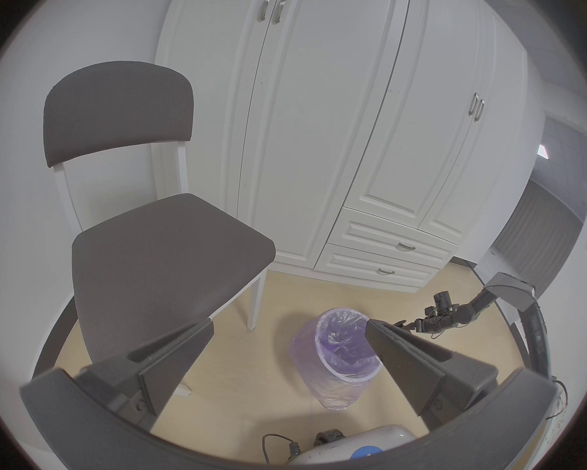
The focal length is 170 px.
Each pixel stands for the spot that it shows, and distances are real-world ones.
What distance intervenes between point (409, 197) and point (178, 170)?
845 millimetres

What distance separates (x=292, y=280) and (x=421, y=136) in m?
0.85

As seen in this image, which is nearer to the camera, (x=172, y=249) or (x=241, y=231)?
(x=172, y=249)

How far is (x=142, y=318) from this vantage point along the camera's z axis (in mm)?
164

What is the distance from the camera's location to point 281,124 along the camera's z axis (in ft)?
1.57

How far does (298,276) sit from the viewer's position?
35.30 inches

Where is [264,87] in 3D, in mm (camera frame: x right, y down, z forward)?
(-83, -450, 409)

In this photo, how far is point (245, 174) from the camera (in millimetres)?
579

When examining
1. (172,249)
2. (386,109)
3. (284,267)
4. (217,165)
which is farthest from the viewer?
(284,267)

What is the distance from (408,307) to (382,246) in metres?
0.52

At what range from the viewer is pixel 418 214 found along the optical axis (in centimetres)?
64.3

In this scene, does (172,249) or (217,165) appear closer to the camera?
(172,249)

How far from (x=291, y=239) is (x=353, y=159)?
1.351 feet

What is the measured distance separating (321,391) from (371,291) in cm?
70.7

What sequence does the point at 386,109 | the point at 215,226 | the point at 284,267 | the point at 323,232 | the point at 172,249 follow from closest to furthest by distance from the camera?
1. the point at 172,249
2. the point at 215,226
3. the point at 386,109
4. the point at 323,232
5. the point at 284,267

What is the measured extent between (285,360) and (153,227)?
23.79 inches

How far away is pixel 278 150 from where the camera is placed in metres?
0.53

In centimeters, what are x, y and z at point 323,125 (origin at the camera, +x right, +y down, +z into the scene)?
(9.8, -34.7, 47.6)

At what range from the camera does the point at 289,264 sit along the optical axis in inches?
32.96

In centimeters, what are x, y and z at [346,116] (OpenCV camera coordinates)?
(16.8, -37.5, 45.5)

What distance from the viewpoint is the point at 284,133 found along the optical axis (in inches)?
19.53

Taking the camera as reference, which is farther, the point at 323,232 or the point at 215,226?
the point at 323,232

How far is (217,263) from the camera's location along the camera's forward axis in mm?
284
